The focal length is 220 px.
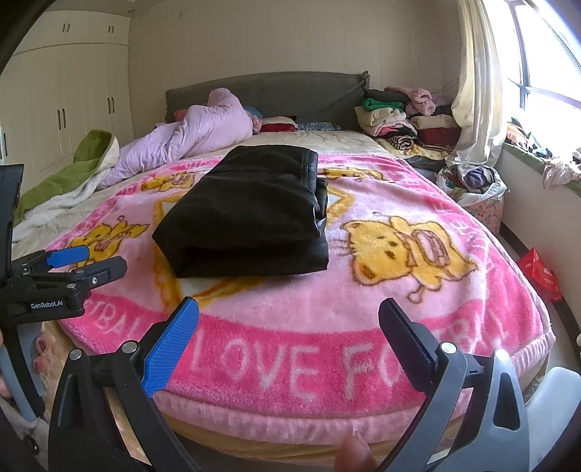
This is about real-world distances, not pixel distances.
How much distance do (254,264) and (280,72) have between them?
2.357 m

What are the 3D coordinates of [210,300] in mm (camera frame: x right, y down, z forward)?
(-87, 69, 232)

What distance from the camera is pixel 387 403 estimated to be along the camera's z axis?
144mm

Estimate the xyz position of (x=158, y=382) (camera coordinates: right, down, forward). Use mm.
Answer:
(-50, 56, 61)

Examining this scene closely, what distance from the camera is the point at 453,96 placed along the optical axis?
1245 mm

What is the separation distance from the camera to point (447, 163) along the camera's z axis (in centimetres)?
134.0

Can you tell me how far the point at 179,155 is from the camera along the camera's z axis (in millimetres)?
996

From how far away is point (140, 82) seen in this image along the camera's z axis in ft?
6.166

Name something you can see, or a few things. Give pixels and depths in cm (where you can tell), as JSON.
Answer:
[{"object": "lilac quilt", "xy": [189, 137], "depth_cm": 98.3}, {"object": "green blanket", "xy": [72, 170]}]

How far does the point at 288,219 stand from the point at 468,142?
1.898m

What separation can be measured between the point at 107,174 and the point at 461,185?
207.9cm

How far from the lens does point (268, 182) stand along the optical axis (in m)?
0.259

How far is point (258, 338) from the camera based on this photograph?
20.2 centimetres

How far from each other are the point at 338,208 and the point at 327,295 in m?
0.219

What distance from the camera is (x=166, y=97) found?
190.7cm

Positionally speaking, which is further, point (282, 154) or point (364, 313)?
point (282, 154)

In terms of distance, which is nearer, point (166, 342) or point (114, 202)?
point (166, 342)

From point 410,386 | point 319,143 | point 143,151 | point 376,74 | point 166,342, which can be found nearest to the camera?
point 166,342
